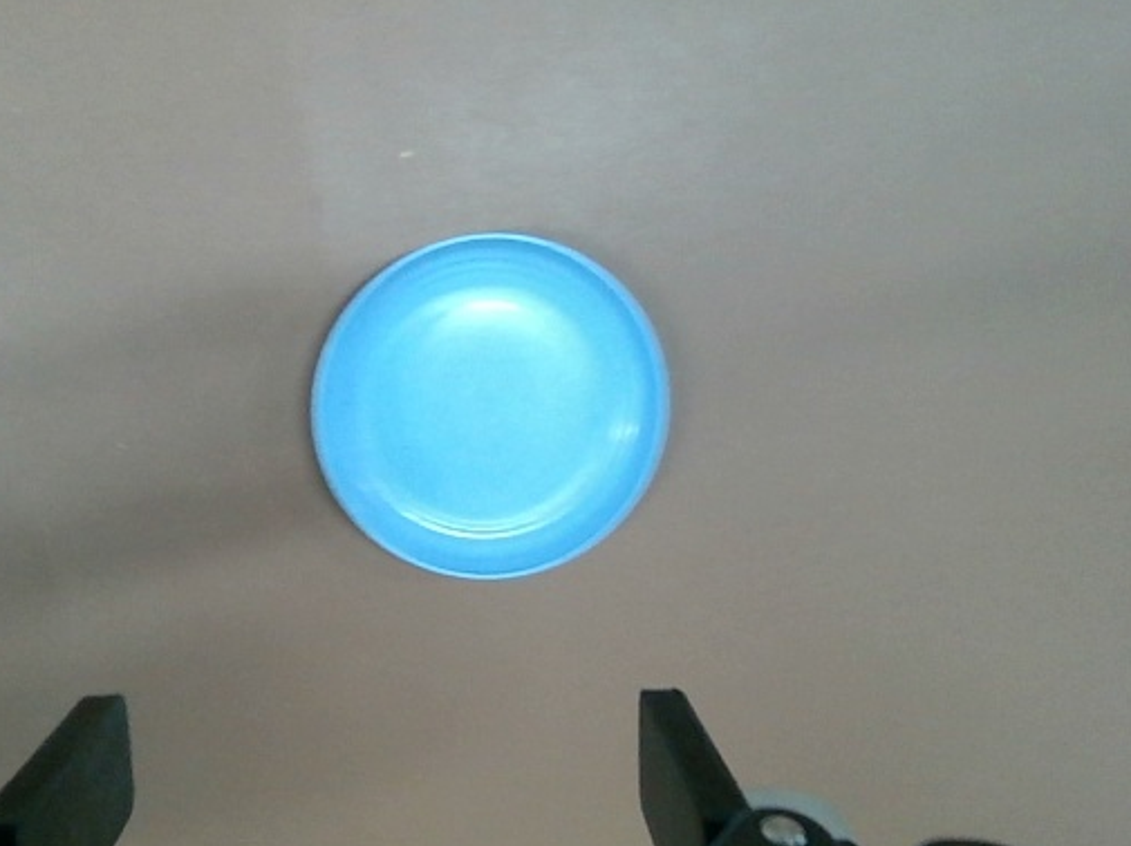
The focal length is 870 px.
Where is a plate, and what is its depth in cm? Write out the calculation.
Pixel: (491, 408)
Opposite edges: (312, 406), (670, 406)
Apparent size = 670 - 312 = 358 px
Physical size ≈ 20.1 cm
Distance = focal length * physical size / apparent size = 870 * 20.1 / 358 = 48.8 cm
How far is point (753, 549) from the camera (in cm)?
53.4
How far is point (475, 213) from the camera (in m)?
0.49
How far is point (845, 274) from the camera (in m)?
0.51
